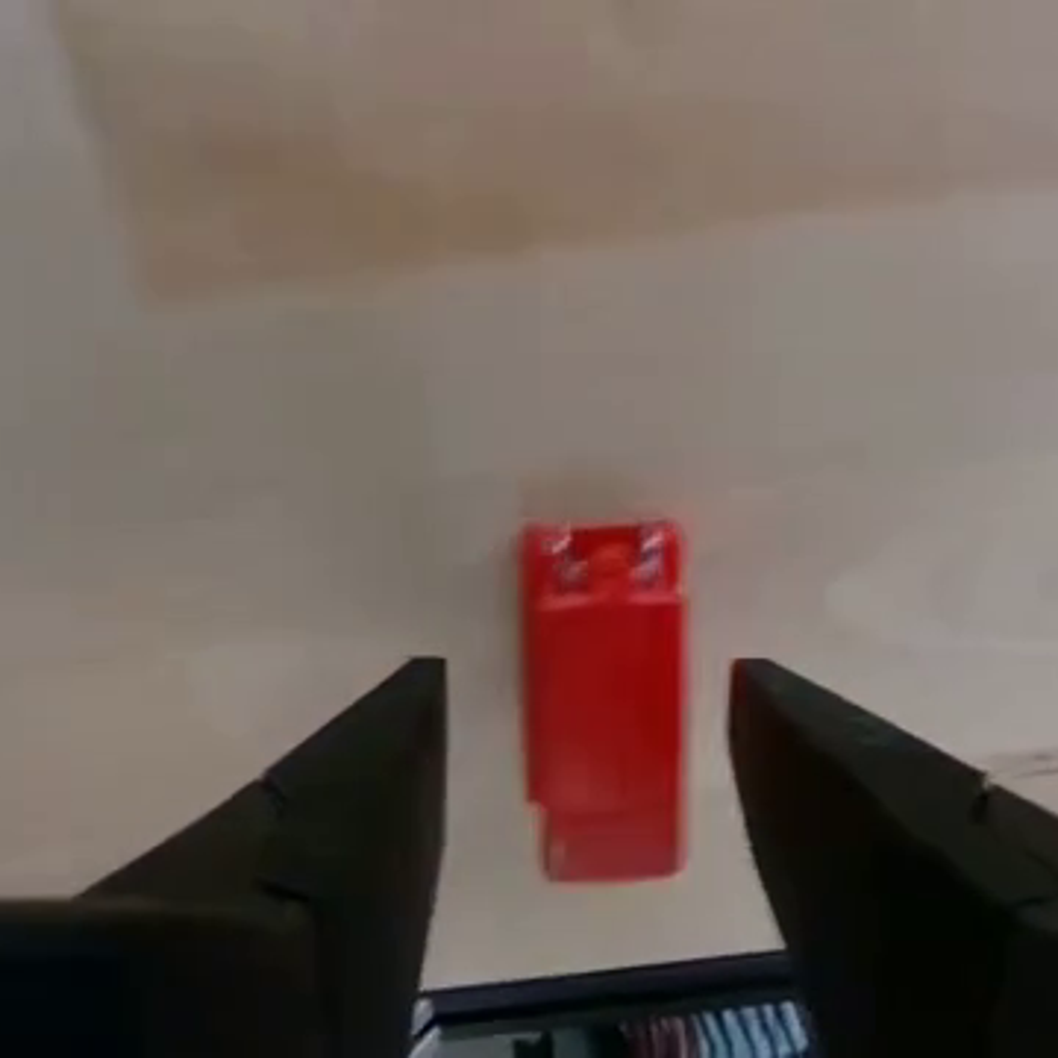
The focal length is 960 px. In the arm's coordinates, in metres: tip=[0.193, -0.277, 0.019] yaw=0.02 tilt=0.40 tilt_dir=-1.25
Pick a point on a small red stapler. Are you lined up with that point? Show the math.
Small red stapler: pixel (603, 700)
Where the gripper would land: (577, 656)
Gap right in the image ≈ 0.004 m
Gap up in the image ≈ -0.007 m
Image right, in the arm's axes = (cos(yaw), sin(yaw)) = (cos(0.02), sin(0.02)) = (1.000, 0.020)
Image up, in the arm's axes = (-sin(yaw), cos(yaw)) = (-0.020, 1.000)
Move = gap right * image right + gap up * image up = 0.004 * (1.000, 0.020) + (-0.007) * (-0.020, 1.000) = (0.004, -0.007) m
Target = tip + move = (0.193, -0.277) + (0.004, -0.007) = (0.197, -0.284) m
Distance to move = sqrt(0.004^2 + (-0.007)^2) = 0.008 m
Lined up (within 0.02 m)? 0.008 < 0.02, so yes
